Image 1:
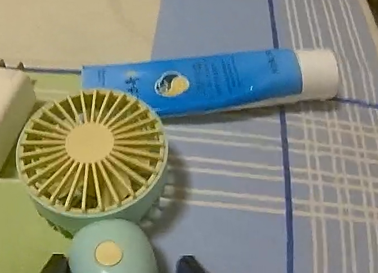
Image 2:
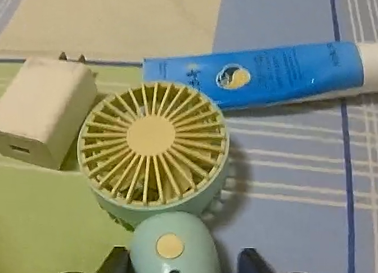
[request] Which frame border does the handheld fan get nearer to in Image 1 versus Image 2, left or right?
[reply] left
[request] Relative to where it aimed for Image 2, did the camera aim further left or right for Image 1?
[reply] right
